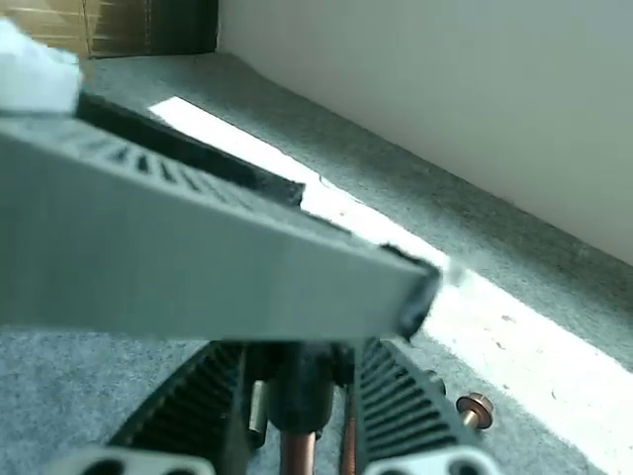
Of point (594,323) and point (232,452), the one with the larger depth is point (594,323).
Of point (390,379) and point (280,119), the one with the larger depth is point (280,119).
Weighing point (138,391) against point (555,267) for camera distance, the nearer is point (138,391).
The camera's distance to point (476,29) comes out to 444 millimetres.
Point (390,379) lies at a distance from point (476,29) of about 441 millimetres.
